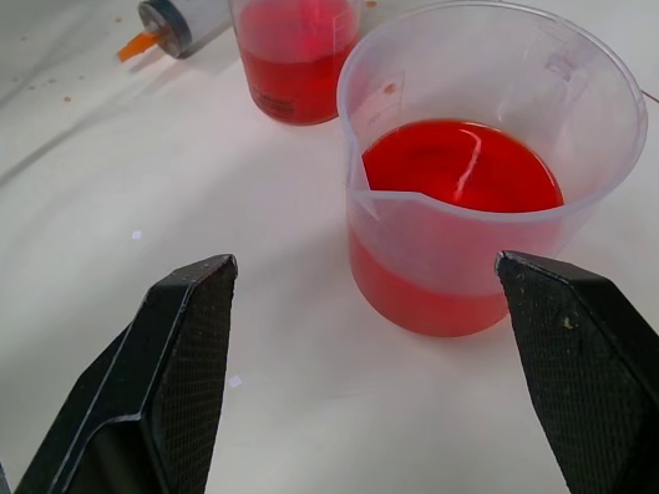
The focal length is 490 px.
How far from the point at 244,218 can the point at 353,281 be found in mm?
67

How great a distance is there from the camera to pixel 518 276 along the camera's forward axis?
9.3 centimetres

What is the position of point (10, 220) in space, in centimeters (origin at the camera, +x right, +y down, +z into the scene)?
(-16.9, -1.4, 25.7)

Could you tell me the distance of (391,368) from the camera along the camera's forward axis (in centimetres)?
20.9

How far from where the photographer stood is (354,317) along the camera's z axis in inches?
8.78

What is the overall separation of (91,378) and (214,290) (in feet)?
0.092

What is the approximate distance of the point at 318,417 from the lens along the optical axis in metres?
0.198

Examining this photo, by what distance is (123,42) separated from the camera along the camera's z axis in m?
0.325

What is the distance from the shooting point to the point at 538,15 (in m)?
0.176

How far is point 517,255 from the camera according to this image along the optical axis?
9.6 cm

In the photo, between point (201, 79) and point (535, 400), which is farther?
point (201, 79)

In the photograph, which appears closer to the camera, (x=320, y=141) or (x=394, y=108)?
(x=394, y=108)

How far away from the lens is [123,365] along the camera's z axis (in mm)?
63

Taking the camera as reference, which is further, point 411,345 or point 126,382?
point 411,345

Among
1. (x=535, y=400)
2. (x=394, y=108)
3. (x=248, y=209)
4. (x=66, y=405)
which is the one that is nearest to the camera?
(x=66, y=405)

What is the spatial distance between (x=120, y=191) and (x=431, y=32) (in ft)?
0.589

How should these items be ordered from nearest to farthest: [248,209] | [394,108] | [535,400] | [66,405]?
[66,405] < [535,400] < [394,108] < [248,209]

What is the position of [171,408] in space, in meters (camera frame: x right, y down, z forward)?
(-0.021, 0.021, 0.064)

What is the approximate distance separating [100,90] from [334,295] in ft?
0.666

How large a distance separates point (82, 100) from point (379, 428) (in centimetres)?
25.8

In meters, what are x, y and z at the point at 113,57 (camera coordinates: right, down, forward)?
(-0.142, -0.124, 0.318)

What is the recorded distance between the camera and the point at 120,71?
31.2 cm

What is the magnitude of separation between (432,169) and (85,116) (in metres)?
0.210
